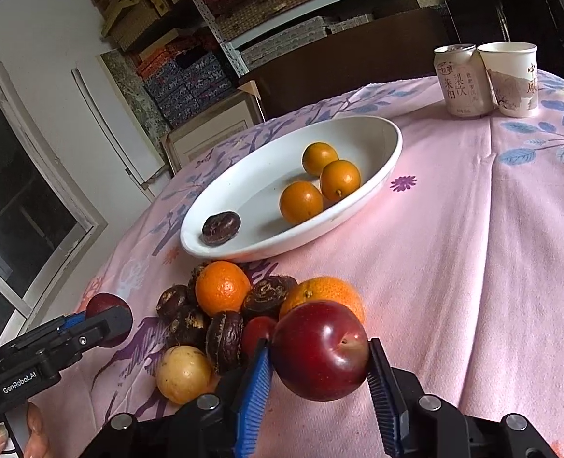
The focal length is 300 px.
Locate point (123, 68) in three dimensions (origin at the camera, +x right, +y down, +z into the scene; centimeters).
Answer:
(-93.9, -95.7, 137.2)

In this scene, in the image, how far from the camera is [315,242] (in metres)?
0.248

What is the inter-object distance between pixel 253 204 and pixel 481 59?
1.069 feet

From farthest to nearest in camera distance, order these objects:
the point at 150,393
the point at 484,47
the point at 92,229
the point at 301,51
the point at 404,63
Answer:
the point at 92,229 > the point at 301,51 > the point at 404,63 > the point at 484,47 > the point at 150,393

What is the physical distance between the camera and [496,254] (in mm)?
146

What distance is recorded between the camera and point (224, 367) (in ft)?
0.542

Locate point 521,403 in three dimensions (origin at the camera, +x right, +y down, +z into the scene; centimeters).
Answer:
(10.1, 7.2, 7.9)

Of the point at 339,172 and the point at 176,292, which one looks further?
the point at 176,292

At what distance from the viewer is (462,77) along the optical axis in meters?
0.264

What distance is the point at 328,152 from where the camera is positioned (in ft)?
0.994

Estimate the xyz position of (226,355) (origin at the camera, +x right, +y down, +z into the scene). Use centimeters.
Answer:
(-3.5, 7.4, 16.4)

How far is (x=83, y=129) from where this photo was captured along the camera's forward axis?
3.990 feet

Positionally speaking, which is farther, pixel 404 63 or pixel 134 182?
pixel 134 182

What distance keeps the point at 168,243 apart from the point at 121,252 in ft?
0.508

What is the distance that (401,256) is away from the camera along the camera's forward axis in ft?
0.616

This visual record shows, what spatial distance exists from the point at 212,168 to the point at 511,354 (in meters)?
0.611

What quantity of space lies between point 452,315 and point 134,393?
0.262 meters

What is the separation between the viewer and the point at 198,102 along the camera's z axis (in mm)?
1480

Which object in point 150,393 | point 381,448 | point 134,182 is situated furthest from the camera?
point 134,182

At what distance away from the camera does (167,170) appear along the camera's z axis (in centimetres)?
164.8

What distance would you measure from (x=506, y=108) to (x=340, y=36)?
0.959 meters

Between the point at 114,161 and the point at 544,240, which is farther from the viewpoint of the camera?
the point at 114,161

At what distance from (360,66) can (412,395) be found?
3.964ft
